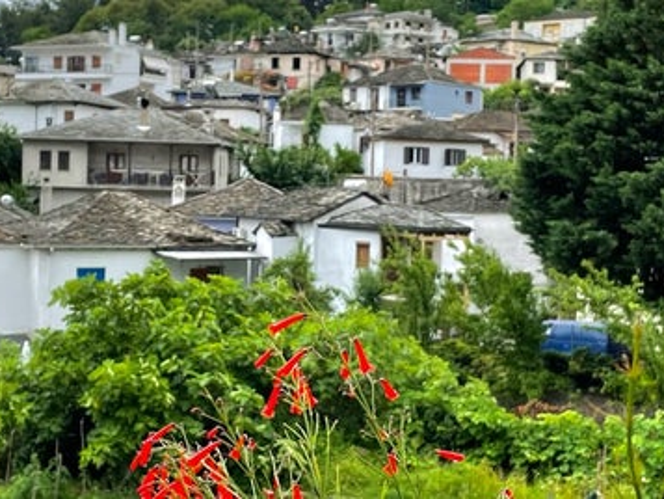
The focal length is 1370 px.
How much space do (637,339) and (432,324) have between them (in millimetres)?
20981

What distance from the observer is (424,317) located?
2402 cm

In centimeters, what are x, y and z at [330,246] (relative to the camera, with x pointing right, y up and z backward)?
(-5, 7, -3260)

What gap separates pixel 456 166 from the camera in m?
56.3

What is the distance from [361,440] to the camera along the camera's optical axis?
14.8 metres

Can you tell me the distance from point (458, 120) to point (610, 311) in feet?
156

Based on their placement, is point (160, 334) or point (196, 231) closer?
point (160, 334)

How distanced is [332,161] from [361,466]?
4154 cm

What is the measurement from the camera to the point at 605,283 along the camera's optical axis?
2197cm

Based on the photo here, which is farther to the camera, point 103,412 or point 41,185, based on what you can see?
point 41,185

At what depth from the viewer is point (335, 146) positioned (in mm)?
57646

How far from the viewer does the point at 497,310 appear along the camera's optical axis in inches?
888

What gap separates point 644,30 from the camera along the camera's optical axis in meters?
25.1

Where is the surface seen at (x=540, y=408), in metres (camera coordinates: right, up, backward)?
(3.23, -2.47, -21.40)

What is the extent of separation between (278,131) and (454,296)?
34.2 meters

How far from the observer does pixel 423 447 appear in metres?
16.0

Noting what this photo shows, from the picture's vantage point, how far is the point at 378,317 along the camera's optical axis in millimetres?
18490

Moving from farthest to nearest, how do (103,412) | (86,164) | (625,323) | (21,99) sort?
(21,99) > (86,164) > (625,323) > (103,412)

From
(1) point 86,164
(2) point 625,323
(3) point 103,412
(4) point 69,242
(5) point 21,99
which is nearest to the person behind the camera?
(3) point 103,412

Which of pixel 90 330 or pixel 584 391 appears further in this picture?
pixel 584 391

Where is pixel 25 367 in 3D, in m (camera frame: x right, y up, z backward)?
(-3.45, -1.33, -15.37)

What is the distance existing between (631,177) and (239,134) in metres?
35.7

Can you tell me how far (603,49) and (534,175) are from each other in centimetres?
276
